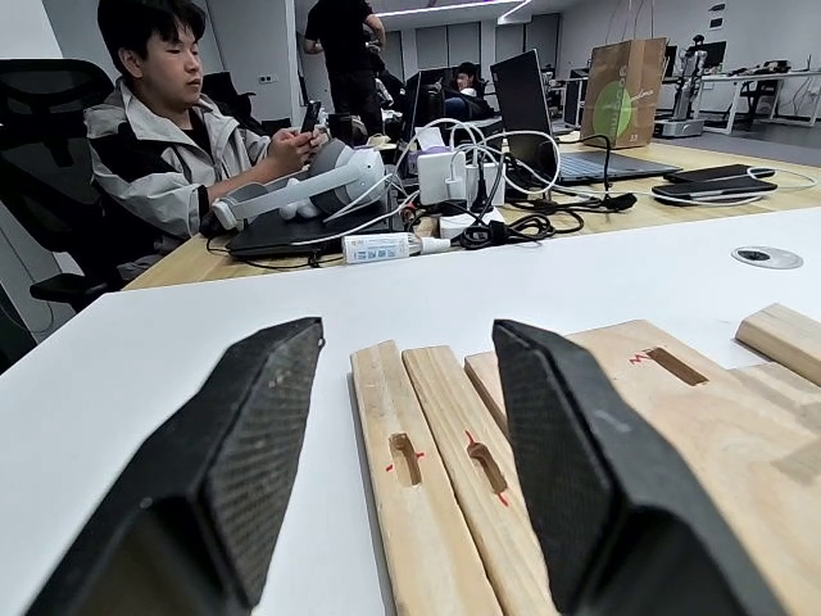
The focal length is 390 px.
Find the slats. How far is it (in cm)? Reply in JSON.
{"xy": [436, 476], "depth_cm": 18.2}
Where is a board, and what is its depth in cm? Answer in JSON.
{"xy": [667, 411], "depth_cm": 20.0}
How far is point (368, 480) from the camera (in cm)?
20.8
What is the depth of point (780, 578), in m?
0.130
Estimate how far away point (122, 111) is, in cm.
84.1
